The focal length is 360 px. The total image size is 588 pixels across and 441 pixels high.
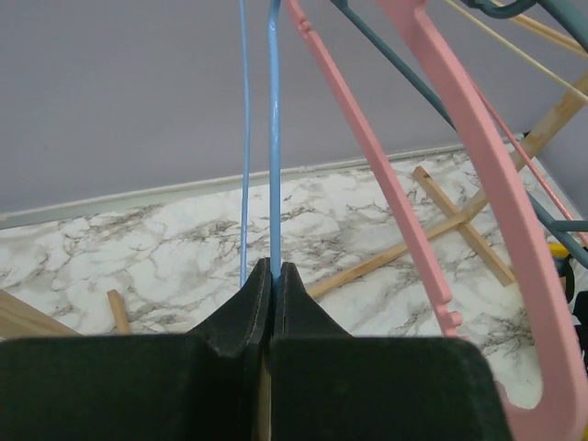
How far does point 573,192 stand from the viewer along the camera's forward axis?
0.76 meters

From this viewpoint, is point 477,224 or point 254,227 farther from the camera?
point 477,224

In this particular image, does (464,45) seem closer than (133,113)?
No

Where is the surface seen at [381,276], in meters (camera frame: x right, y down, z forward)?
(0.145, 0.087, 0.611)

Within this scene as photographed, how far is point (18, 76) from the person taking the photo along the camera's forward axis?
1.426ft

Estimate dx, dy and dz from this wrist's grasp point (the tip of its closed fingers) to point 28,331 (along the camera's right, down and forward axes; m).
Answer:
(-0.172, 0.052, 0.087)

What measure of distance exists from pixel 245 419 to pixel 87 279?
598 mm

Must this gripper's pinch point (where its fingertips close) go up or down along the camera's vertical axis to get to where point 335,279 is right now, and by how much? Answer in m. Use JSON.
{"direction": "down", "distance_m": 0.065}

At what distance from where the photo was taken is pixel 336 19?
0.48m

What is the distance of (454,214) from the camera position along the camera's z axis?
66.0 centimetres

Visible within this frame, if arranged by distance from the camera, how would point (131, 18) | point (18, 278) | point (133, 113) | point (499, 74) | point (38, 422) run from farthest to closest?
point (499, 74) → point (18, 278) → point (133, 113) → point (131, 18) → point (38, 422)

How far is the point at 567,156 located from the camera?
0.77 metres

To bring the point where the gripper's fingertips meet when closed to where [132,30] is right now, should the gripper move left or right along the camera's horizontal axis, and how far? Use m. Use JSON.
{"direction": "left", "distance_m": 0.189}

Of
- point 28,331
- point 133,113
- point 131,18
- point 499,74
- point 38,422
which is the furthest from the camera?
point 499,74

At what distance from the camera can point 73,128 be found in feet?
1.69

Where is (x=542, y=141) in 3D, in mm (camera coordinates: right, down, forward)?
(326, -110, 471)

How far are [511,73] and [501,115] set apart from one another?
0.12 m

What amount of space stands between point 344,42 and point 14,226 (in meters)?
0.61

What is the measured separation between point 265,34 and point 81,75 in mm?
242

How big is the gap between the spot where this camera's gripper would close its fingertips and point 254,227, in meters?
0.49

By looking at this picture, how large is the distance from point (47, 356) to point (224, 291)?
55.8 centimetres

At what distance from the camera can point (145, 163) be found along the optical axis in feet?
2.01

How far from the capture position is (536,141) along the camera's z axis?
476 millimetres

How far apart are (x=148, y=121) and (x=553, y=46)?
0.70 m

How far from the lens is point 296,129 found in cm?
63.9

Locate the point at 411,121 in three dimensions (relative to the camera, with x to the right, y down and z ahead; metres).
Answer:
(0.224, -0.201, 0.699)

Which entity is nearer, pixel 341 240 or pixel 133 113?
pixel 133 113
